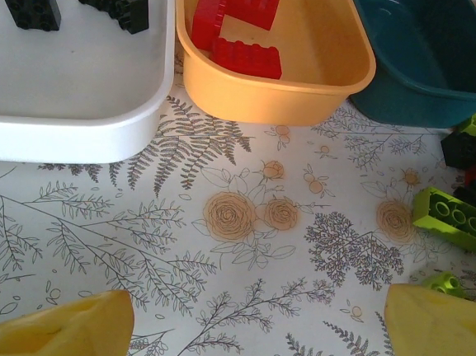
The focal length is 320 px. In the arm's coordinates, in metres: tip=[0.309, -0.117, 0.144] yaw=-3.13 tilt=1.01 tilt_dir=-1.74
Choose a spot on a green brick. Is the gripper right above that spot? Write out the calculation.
Green brick: pixel (465, 226)
Spot straight below the gripper: (205, 340)
Gap right in the picture ≈ 0.214 m
Gap up in the picture ≈ 0.088 m
Picture right, in the arm's axes = (cos(yaw), sin(yaw)) = (cos(-3.13), sin(-3.13)) = (-1.000, -0.012)
Picture up, in the arm's axes = (-sin(yaw), cos(yaw)) = (0.012, -1.000)
Move = gap right × picture right + gap up × picture up = 0.214 × (-1.000, -0.012) + 0.088 × (0.012, -1.000) = (-0.213, -0.091) m
Goal = tip + move = (0.309, -0.117) + (-0.213, -0.091) = (0.096, -0.208) m
Distance to move = √((-0.213)² + (-0.091)²) = 0.232 m
Lined up (within 0.02 m)? 0.232 ≥ 0.02, so no
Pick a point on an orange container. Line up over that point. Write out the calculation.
Orange container: pixel (318, 36)
Spot straight below the gripper: (205, 340)
Gap right in the picture ≈ 0.099 m
Gap up in the picture ≈ 0.295 m
Picture right, in the arm's axes = (cos(yaw), sin(yaw)) = (cos(-3.13), sin(-3.13)) = (-1.000, -0.012)
Picture up, in the arm's axes = (-sin(yaw), cos(yaw)) = (0.012, -1.000)
Move = gap right × picture right + gap up × picture up = 0.099 × (-1.000, -0.012) + 0.295 × (0.012, -1.000) = (-0.095, -0.296) m
Goal = tip + move = (0.309, -0.117) + (-0.095, -0.296) = (0.214, -0.413) m
Distance to move = √((-0.095)² + (-0.296)²) = 0.311 m
Lined up before moving (within 0.02 m)? 0.311 ≥ 0.02, so no
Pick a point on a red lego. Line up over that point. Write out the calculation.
Red lego: pixel (238, 57)
Spot straight below the gripper: (205, 340)
Gap right in the picture ≈ 0.010 m
Gap up in the picture ≈ 0.222 m
Picture right, in the arm's axes = (cos(yaw), sin(yaw)) = (cos(-3.13), sin(-3.13)) = (-1.000, -0.012)
Picture up, in the arm's axes = (-sin(yaw), cos(yaw)) = (0.012, -1.000)
Move = gap right × picture right + gap up × picture up = 0.010 × (-1.000, -0.012) + 0.222 × (0.012, -1.000) = (-0.007, -0.222) m
Goal = tip + move = (0.309, -0.117) + (-0.007, -0.222) = (0.302, -0.339) m
Distance to move = √((-0.007)² + (-0.222)²) = 0.222 m
Lined up before moving (within 0.02 m)? 0.222 ≥ 0.02, so no
